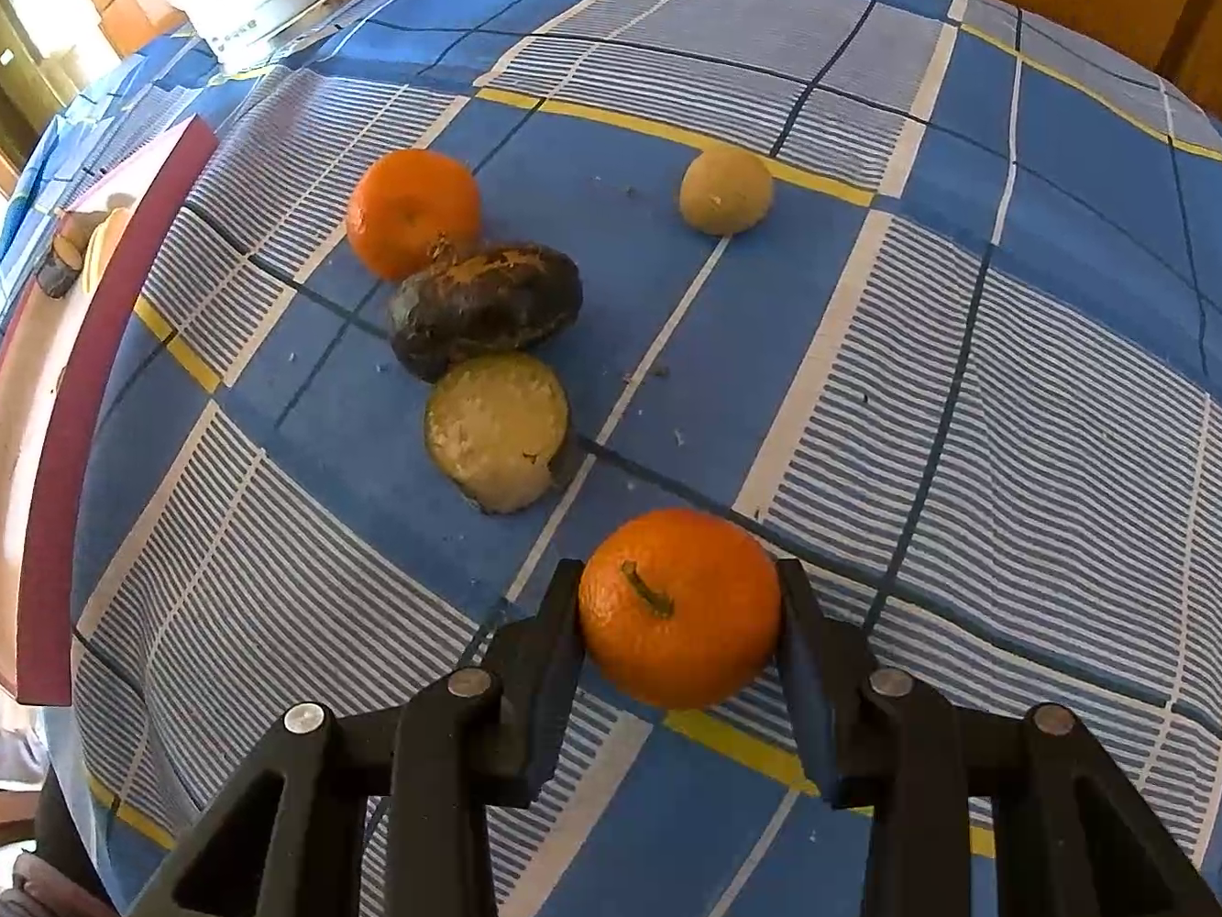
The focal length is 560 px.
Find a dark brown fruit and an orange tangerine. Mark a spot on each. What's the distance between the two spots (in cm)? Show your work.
Dark brown fruit: at (486, 309), depth ≈ 11.0 cm
Orange tangerine: at (679, 605), depth ≈ 9.3 cm
Gap across the image ≈ 6.8 cm
Depth gap = 11.0 - 9.3 = 1.7 cm
Straight-line distance = √(gap across the image² + depth gap²) = √(6.8² + 1.7²) = 7.0 cm
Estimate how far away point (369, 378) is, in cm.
14.9
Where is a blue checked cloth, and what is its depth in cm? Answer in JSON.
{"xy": [1056, 334], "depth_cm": 14.1}
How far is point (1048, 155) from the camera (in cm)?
16.8
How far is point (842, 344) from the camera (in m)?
0.144
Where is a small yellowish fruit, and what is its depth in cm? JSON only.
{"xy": [726, 188], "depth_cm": 14.9}
